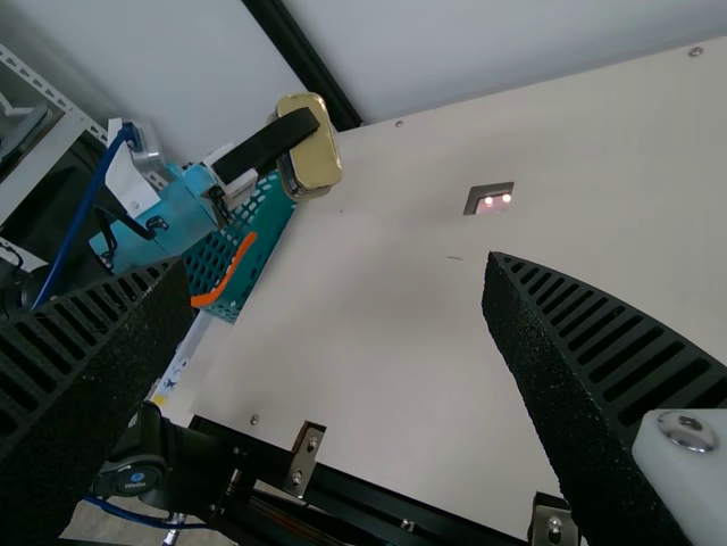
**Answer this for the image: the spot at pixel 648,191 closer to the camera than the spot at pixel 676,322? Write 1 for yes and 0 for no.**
0

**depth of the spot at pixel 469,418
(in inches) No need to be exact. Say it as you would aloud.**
Eighteen inches

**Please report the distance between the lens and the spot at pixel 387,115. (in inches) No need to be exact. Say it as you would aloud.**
Thirty-five inches

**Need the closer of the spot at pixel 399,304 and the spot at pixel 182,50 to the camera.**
The spot at pixel 399,304

